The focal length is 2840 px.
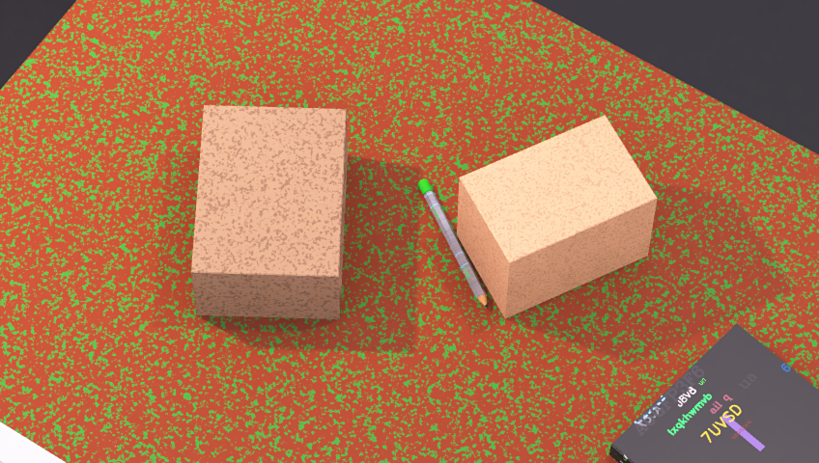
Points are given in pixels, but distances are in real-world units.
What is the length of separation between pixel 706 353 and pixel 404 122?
334 millimetres

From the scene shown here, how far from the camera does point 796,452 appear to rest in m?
2.239

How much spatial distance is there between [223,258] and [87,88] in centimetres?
25.2

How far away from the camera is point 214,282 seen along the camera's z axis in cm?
226.5

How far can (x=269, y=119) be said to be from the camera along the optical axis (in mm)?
2321

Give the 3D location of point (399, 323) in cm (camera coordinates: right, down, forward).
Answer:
(-0.8, 7.5, 231.4)

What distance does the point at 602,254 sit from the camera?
7.549ft

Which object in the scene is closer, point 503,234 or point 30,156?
point 503,234

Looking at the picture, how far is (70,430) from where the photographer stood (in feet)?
7.431

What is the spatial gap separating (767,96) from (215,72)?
1.022 meters

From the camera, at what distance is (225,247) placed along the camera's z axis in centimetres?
226.2

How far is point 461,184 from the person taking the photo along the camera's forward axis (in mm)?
2274

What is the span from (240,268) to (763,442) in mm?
436

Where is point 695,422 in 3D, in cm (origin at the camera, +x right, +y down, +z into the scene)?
(22.7, 15.2, 225.1)

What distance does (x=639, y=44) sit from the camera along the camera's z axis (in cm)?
330.8
